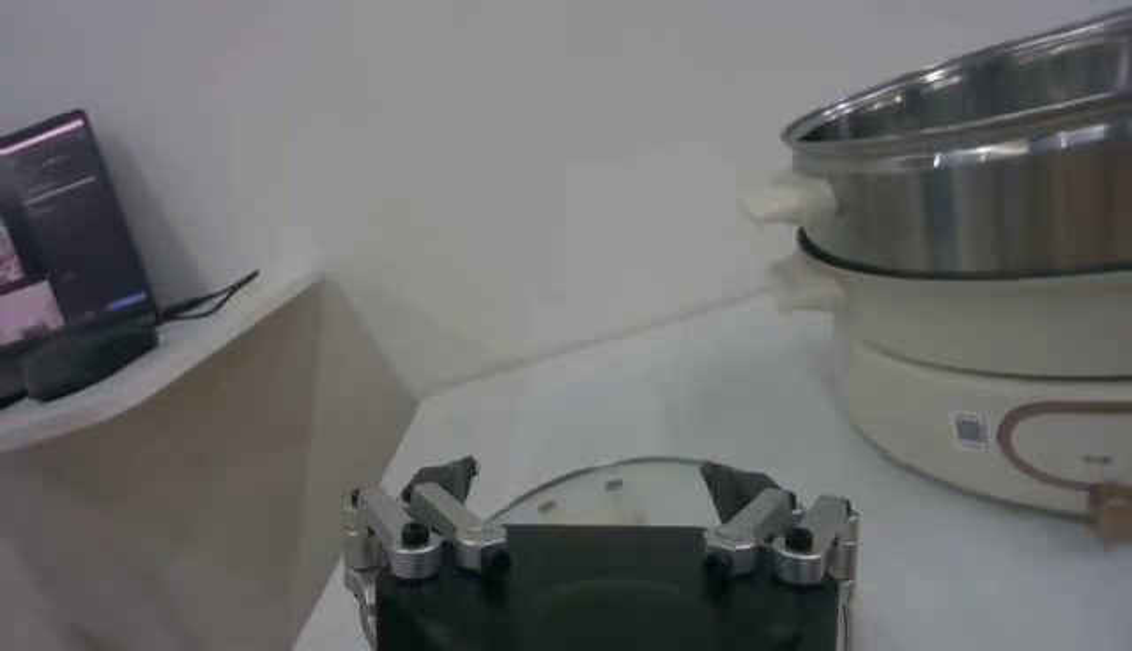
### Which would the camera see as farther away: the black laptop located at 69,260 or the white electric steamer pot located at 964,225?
black laptop

